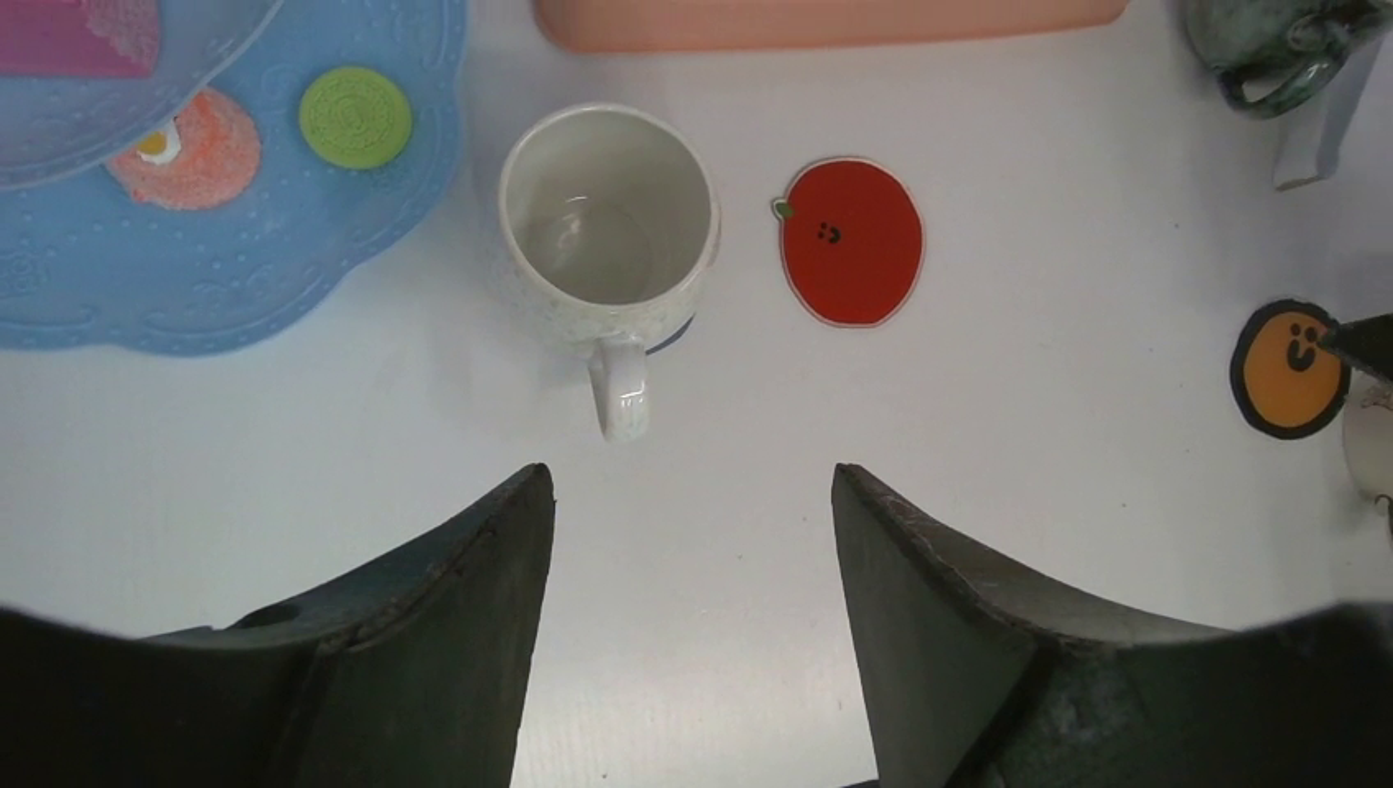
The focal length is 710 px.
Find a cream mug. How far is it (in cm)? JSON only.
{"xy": [606, 197], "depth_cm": 32.4}
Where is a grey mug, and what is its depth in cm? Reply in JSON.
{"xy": [1260, 40], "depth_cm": 37.2}
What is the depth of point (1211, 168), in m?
0.418
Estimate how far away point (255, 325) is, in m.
0.289
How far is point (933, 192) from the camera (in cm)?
37.8
